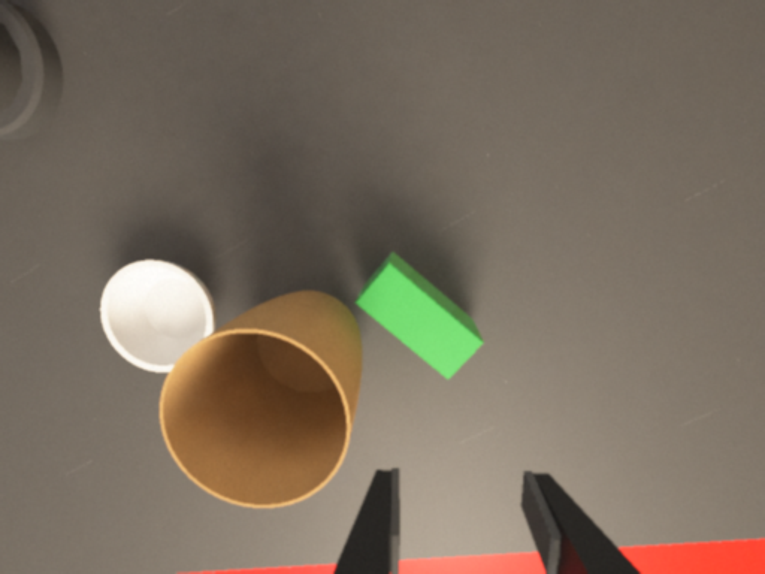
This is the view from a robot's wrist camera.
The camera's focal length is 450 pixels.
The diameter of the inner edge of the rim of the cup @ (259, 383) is 9 centimetres.
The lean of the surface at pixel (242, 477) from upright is 1°.
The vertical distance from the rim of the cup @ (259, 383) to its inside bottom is 11 centimetres.
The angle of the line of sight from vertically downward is 12°.
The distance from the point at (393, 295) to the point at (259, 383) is 12 centimetres.
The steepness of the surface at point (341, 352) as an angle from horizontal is 89°.
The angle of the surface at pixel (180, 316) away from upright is 90°.
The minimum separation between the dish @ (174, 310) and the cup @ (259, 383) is 2 centimetres.
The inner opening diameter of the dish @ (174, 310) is 7 centimetres.
